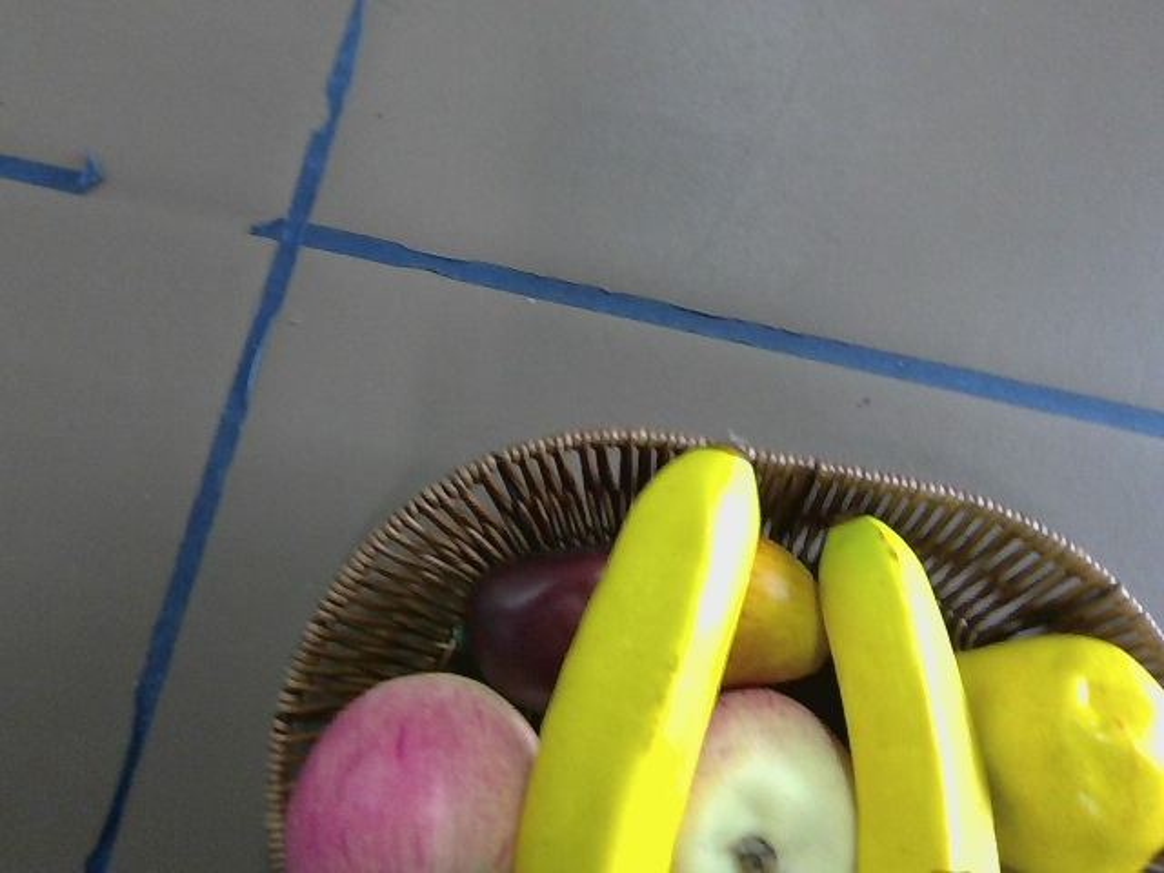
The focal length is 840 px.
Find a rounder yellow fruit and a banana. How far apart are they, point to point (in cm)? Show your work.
Rounder yellow fruit: at (782, 644), depth ~ 26.7 cm
Banana: at (628, 713), depth ~ 21.7 cm
Gap in the image plane ~ 5.2 cm
Depth gap = 26.7 - 21.7 = 5.0 cm
Total distance = sqrt(gap in the image plane**2 + depth gap**2) = sqrt(5.2**2 + 5.0**2) = 7.2 cm
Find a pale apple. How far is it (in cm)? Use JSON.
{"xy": [770, 808], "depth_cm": 23.9}
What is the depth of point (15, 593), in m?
0.332
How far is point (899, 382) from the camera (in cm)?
33.3
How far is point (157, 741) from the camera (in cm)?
32.3
